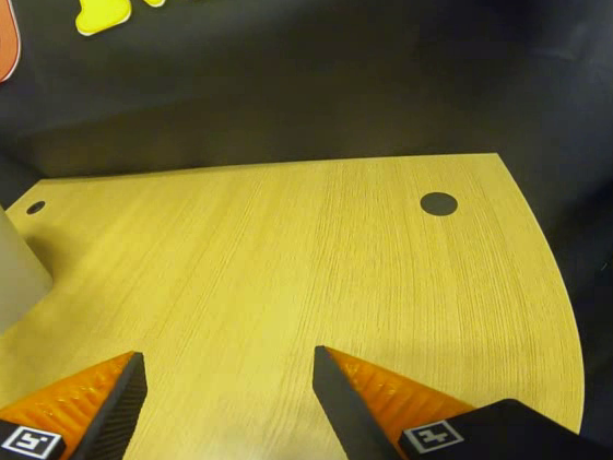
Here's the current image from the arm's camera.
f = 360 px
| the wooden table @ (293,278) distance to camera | 41.3 cm |
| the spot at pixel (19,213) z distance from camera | 61.7 cm |
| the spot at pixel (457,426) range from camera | 8.1 cm |
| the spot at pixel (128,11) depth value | 37.2 cm |
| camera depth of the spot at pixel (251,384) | 31.0 cm |
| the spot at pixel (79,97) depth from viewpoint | 49.6 cm |
